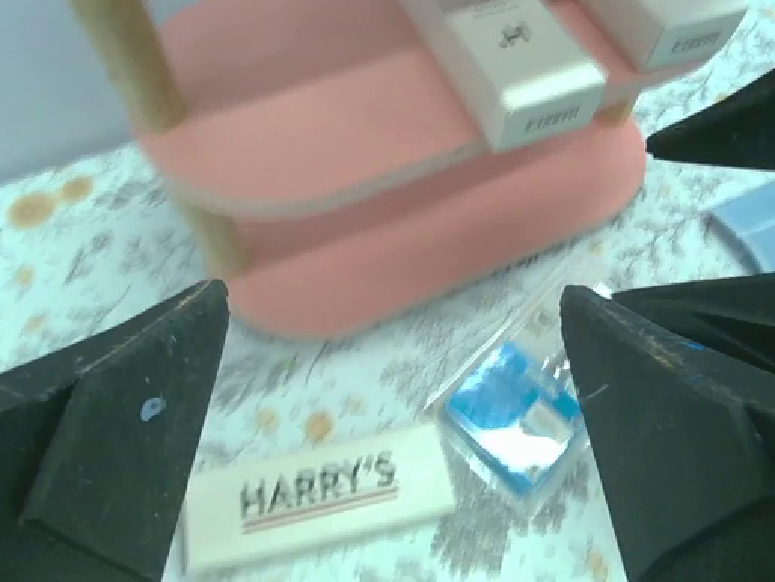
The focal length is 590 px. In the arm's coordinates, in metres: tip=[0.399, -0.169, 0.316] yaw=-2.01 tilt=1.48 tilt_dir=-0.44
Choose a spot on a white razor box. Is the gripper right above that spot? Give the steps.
White razor box: at (528, 85)
Spot straight below the gripper: (384, 493)
Offset right in the picture ≈ 0.065 m
Offset up in the picture ≈ 0.149 m
Picture right, in the arm's axes = (cos(yaw), sin(yaw)) = (cos(-2.01), sin(-2.01)) = (-0.425, -0.905)
Picture up, in the arm's axes = (-sin(yaw), cos(yaw)) = (0.905, -0.425)
Move = offset right × picture right + offset up × picture up = 0.065 × (-0.425, -0.905) + 0.149 × (0.905, -0.425) = (0.107, -0.122) m
New position = tip + move = (0.399, -0.169) + (0.107, -0.122) = (0.506, -0.291) m
Length of the move = √(0.107² + (-0.122)²) = 0.162 m
Lined up (within 0.02 m)? 0.162 ≥ 0.02, so no
